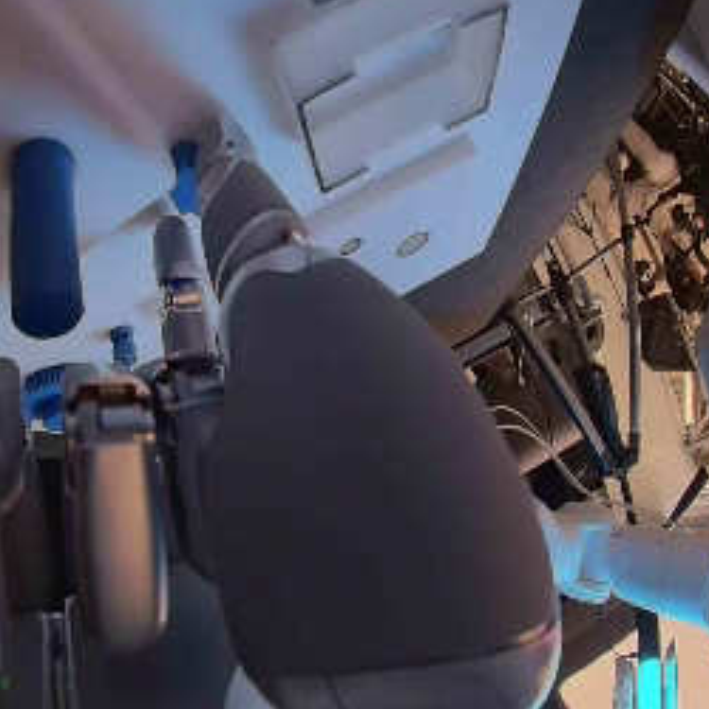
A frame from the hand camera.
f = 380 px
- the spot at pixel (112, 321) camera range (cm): 16
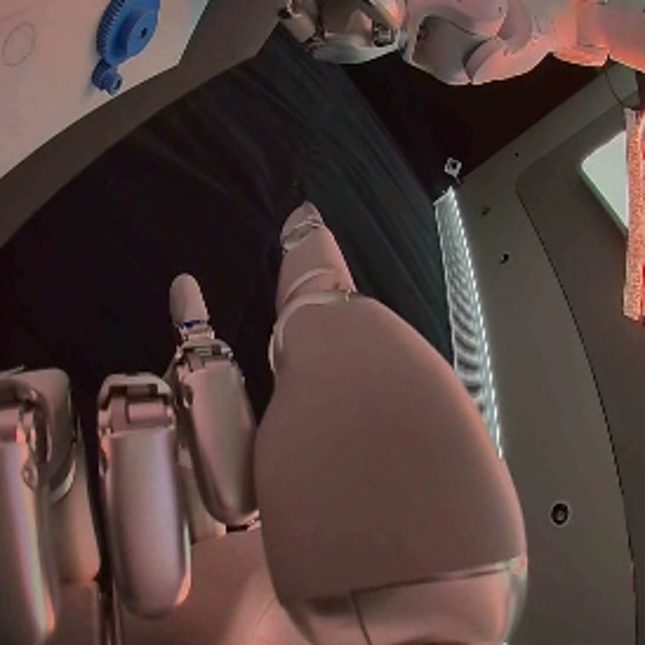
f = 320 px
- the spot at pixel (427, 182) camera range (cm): 351
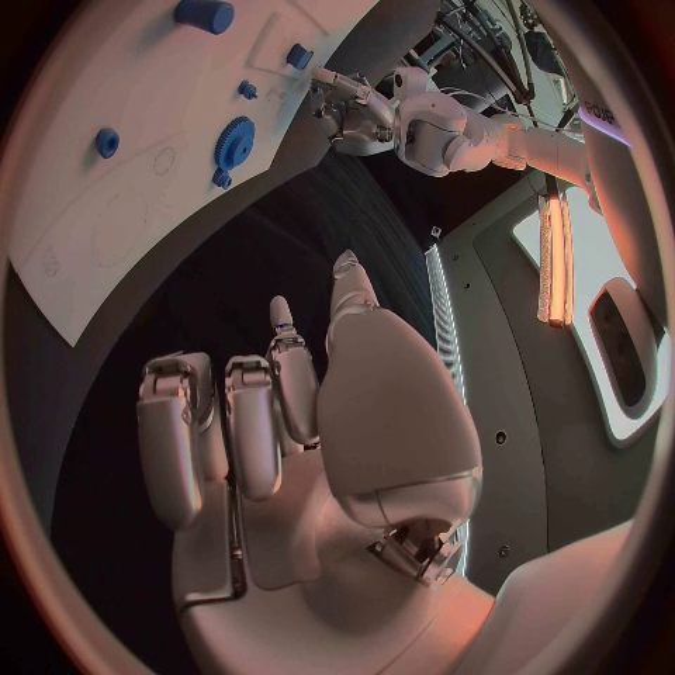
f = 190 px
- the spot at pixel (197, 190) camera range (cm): 17
